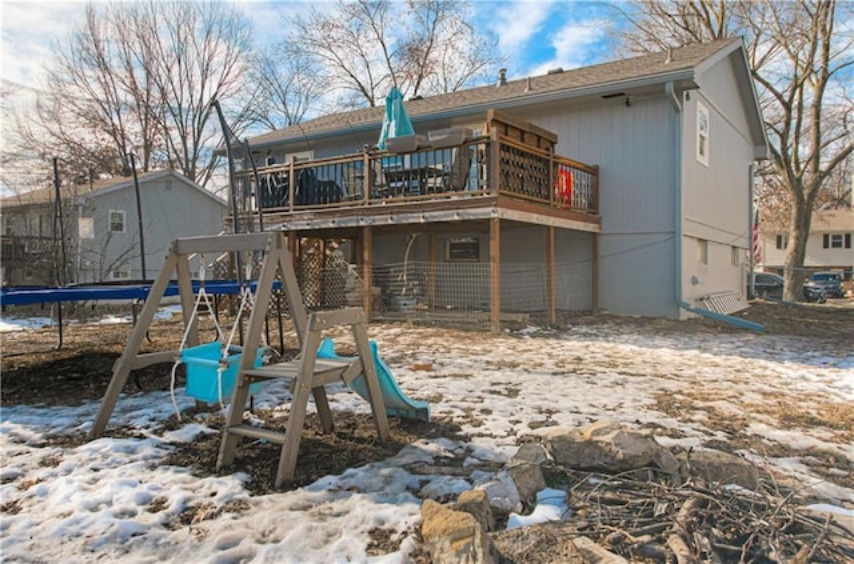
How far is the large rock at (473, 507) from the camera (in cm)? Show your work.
Endpoints: (457, 497), (495, 523)
Real size ≈ 20.7 cm
Size in pixels = √((495 - 457)² + (523 - 497)²) = 46 px
Focal length ≈ 560 px
Distance from the camera = focal length · real size / size in pixels = 560 · 20.7 / 46 = 252.0 cm
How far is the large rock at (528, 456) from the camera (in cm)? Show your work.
Endpoints: (509, 459), (549, 457)
Real size ≈ 22.4 cm
Size in pixels = √((549 - 509)² + (459 - 457)²) = 40 px
Distance from the camera = focal length · real size / size in pixels = 560 · 22.4 / 40 = 313.6 cm
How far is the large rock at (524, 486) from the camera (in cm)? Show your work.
Endpoints: (514, 465), (532, 503)
Real size ≈ 21.6 cm
Size in pixels = √((532 - 514)² + (503 - 465)²) = 42 px
Distance from the camera = focal length · real size / size in pixels = 560 · 21.6 / 42 = 288.0 cm
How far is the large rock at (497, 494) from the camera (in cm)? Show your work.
Endpoints: (493, 475), (518, 512)
Real size ≈ 22.0 cm
Size in pixels = √((518 - 493)² + (512 - 475)²) = 45 px
Distance from the camera = focal length · real size / size in pixels = 560 · 22.0 / 45 = 273.8 cm
